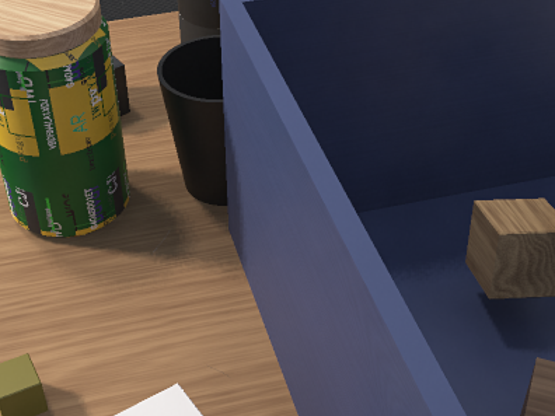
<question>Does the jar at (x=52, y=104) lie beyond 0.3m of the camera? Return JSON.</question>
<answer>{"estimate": true}</answer>
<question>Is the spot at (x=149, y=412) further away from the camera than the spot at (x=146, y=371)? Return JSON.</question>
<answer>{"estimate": false}</answer>
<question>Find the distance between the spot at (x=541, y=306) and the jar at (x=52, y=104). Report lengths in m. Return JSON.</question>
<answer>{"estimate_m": 0.313}</answer>
